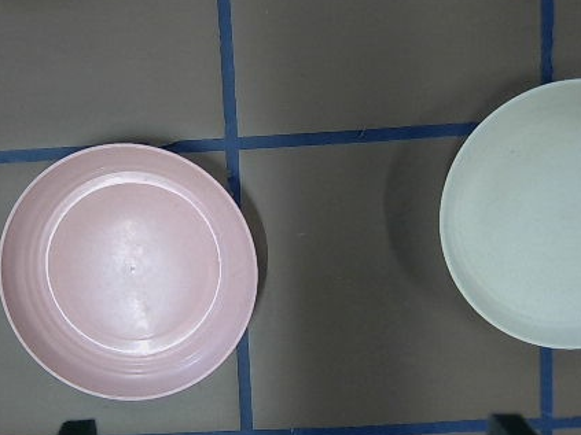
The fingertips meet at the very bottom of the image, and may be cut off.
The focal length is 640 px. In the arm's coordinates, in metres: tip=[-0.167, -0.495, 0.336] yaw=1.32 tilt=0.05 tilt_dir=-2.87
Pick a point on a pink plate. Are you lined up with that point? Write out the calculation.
Pink plate: pixel (129, 269)
Where the gripper would land: (269, 245)
Offset right in the image ≈ -0.113 m
Offset up in the image ≈ -0.017 m
Image right, in the arm's axes = (cos(yaw), sin(yaw)) = (cos(1.32), sin(1.32)) = (0.248, 0.969)
Image up, in the arm's axes = (-sin(yaw), cos(yaw)) = (-0.969, 0.248)
Move = offset right × image right + offset up × image up = -0.113 × (0.248, 0.969) + (-0.017) × (-0.969, 0.248) = (-0.012, -0.114) m
Target = tip + move = (-0.167, -0.495) + (-0.012, -0.114) = (-0.179, -0.609) m
Distance to move = √((-0.012)² + (-0.114)²) = 0.115 m
Lined up (within 0.02 m)? 0.115 ≥ 0.02, so no
